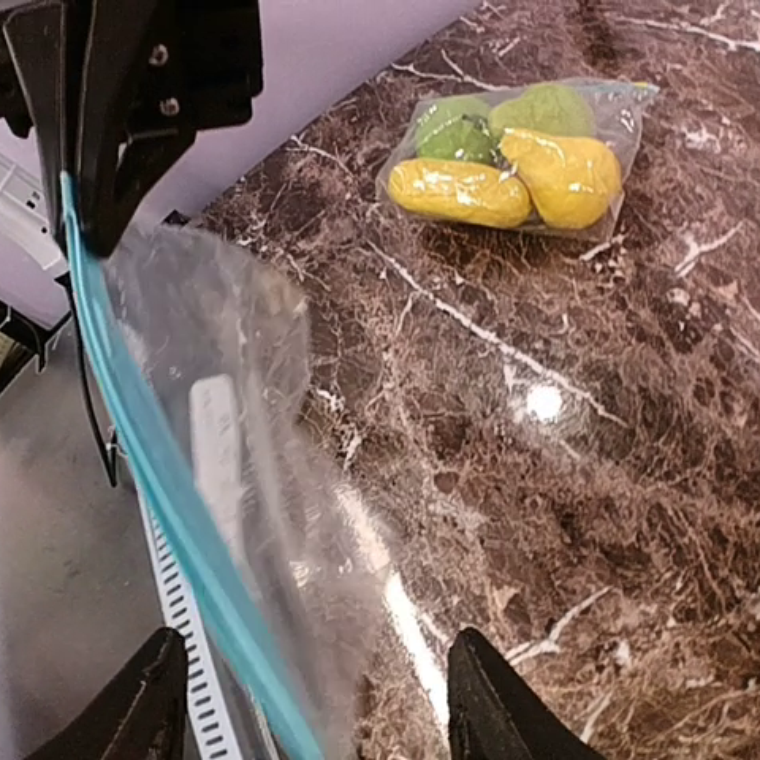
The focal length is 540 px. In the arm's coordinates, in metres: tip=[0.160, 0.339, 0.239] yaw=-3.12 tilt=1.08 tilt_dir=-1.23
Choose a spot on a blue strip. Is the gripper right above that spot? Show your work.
Blue strip: at (163, 466)
Where the gripper would land: (527, 655)
Gap right in the image: about -0.037 m
Gap up in the image: about 0.044 m
Image right, in the arm's axes = (cos(yaw), sin(yaw)) = (cos(-3.12), sin(-3.12)) = (-1.000, -0.022)
Image up, in the arm's axes = (-sin(yaw), cos(yaw)) = (0.022, -1.000)
Move = gap right * image right + gap up * image up = -0.037 * (-1.000, -0.022) + 0.044 * (0.022, -1.000) = (0.038, -0.043) m
Target = tip + move = (0.160, 0.339) + (0.038, -0.043) = (0.198, 0.296) m
Length of the move = sqrt(0.038^2 + (-0.043)^2) = 0.057 m
Lined up (within 0.02 m)? 0.057 >= 0.02, so no
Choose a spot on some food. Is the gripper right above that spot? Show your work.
Food: at (455, 190)
Where the gripper would land: (527, 655)
Gap right in the image: about 0.017 m, ignoring height (the point only appears left of the landing spot because of the viewpoint)
Gap up in the image: about 0.308 m
Image right, in the arm's axes = (cos(yaw), sin(yaw)) = (cos(-3.12), sin(-3.12)) = (-1.000, -0.022)
Image up, in the arm's axes = (-sin(yaw), cos(yaw)) = (0.022, -1.000)
Move = gap right * image right + gap up * image up = 0.017 * (-1.000, -0.022) + 0.308 * (0.022, -1.000) = (-0.010, -0.308) m
Target = tip + move = (0.160, 0.339) + (-0.010, -0.308) = (0.150, 0.031) m
Length of the move = sqrt((-0.010)^2 + (-0.308)^2) = 0.308 m
Lined up (within 0.02 m)? 0.308 >= 0.02, so no
